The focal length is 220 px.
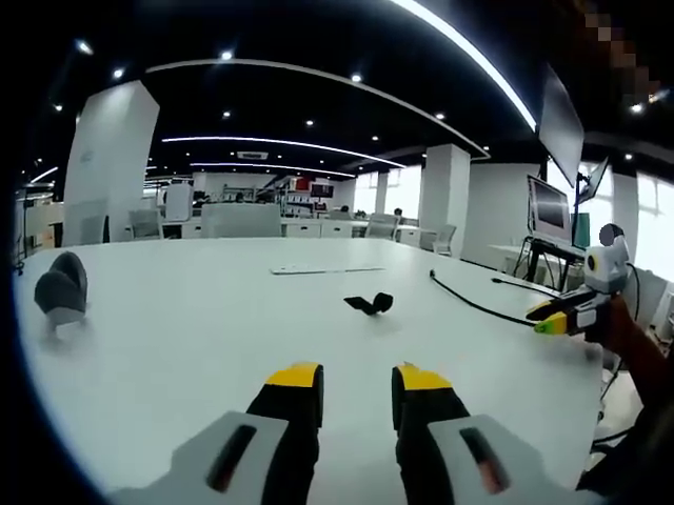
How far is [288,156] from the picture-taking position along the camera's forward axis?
5.819m

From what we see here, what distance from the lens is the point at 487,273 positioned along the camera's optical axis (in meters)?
0.668

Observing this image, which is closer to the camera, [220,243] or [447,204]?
[220,243]

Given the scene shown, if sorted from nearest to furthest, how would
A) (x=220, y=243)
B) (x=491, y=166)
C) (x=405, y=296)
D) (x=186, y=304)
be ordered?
(x=186, y=304) → (x=405, y=296) → (x=220, y=243) → (x=491, y=166)

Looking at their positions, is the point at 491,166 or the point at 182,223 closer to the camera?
the point at 182,223

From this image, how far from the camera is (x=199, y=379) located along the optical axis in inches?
5.66

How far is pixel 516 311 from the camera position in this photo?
347 millimetres

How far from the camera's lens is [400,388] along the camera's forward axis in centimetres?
8.3

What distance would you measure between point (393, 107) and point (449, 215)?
2.296 m

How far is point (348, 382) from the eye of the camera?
18.1 centimetres

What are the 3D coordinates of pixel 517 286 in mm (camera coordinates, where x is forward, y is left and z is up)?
(522, -495, -84)

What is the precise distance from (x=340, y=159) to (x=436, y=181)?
3.120m

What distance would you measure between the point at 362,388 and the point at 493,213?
549.9 centimetres

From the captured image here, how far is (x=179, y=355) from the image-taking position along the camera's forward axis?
0.538 feet

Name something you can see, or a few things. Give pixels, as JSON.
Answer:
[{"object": "cable", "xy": [469, 302]}]

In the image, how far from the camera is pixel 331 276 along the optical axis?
0.504 meters

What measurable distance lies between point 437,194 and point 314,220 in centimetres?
281.5

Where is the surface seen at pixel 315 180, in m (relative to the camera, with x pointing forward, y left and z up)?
(5.874, 1.012, 2.188)
